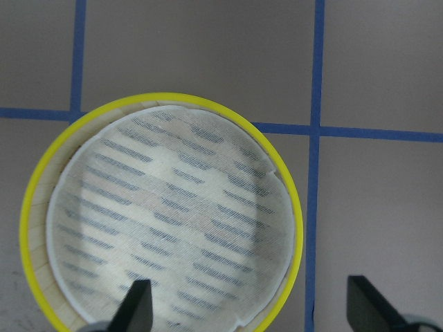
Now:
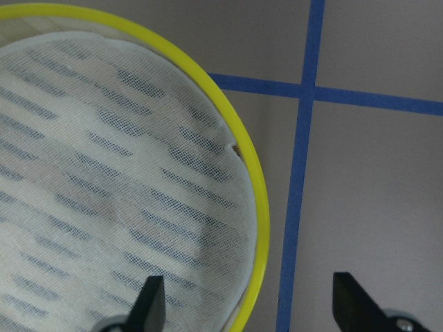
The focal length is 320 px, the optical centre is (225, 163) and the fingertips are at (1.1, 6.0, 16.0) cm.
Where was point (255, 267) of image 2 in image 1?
[296, 250]
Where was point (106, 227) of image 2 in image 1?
[190, 232]
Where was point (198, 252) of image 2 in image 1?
[252, 246]
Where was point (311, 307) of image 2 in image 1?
[329, 282]
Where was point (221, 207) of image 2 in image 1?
[265, 213]
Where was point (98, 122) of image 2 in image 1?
[181, 162]
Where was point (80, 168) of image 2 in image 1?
[170, 193]
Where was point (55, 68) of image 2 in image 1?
[151, 128]
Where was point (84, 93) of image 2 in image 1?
[170, 143]
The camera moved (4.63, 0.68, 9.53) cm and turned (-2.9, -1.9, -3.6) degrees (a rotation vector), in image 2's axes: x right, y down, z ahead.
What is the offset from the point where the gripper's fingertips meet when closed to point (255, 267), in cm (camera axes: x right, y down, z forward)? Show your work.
In image 1: (296, 250)
Lens distortion: small
Without the rotation = (296, 250) rotated by (2.9, 1.9, 3.6) degrees = (301, 238)
Shift in x = 301 - 255 = 46 px
Pixels from centre = 301 - 225 = 76 px
Depth = (focal length * move right - pixels from centre * move ahead) / shift = (320 * 4.63 - 76 * 9.53) / 46 = (1481.6 - 724.28) / 46 = 757.32 / 46 = 16.5 cm
Right of the camera = (x - centre x) * depth / focal length = (255 - 225) * 16.5 / 320 = 1.5 cm
Down from the camera = (y - centre y) * depth / focal length = (267 - 163) * 16.5 / 320 = 5.4 cm
From the fingertips = (right, down, depth) - fingertips = (1.5, 5.4, 16.5) - (1.1, 6.0, 16.0) = (0.4, -0.6, 0.5) cm
Between the fingers? yes
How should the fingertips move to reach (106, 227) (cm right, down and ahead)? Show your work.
In image 1: (190, 232)
Lens distortion: small
Without the rotation = (190, 232) rotated by (2.9, 1.9, 3.6) degrees = (197, 213)
Shift in x = 197 - 106 = 91 px
Pixels from centre = 197 - 225 = -28 px
Depth = (focal length * move right - pixels from centre * move ahead) / shift = (320 * 4.63 - (-28) * 9.53) / 91 = (1481.6 - (-266.84)) / 91 = 1748.44 / 91 = 19.2 cm
Right of the camera = (x - centre x) * depth / focal length = (106 - 225) * 19.2 / 320 = -7.1 cm
Down from the camera = (y - centre y) * depth / focal length = (227 - 163) * 19.2 / 320 = 3.8 cm
From the fingertips = (right, down, depth) - fingertips = (-7.1, 3.8, 19.2) - (1.1, 6.0, 16.0) = (-8.2, -2.2, 3.2) cm
Between the fingers? no
